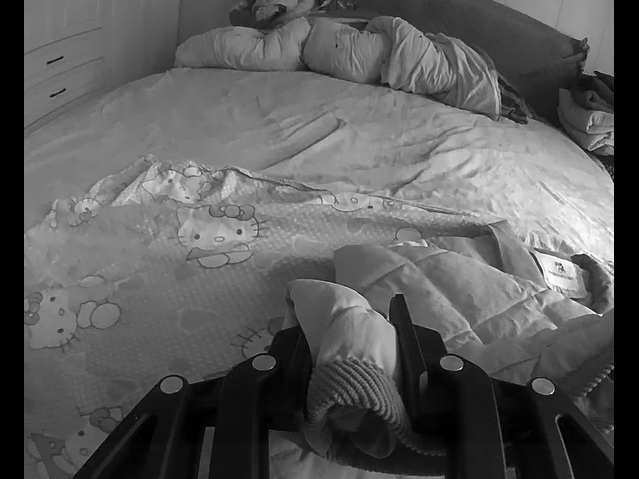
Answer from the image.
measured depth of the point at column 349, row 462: 8 centimeters.
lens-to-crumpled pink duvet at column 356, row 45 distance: 97 centimeters.
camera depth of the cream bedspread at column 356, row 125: 67 centimeters.
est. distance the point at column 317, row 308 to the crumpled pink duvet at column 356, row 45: 115 centimeters.
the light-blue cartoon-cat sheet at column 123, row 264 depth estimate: 28 centimeters.
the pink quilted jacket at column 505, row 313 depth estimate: 19 centimeters.
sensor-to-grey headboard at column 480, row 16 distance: 120 centimeters.
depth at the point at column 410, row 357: 8 centimeters.
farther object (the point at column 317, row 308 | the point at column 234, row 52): The point at column 234, row 52.
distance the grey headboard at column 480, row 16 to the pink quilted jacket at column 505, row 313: 183 centimeters.
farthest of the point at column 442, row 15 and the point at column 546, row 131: The point at column 442, row 15.
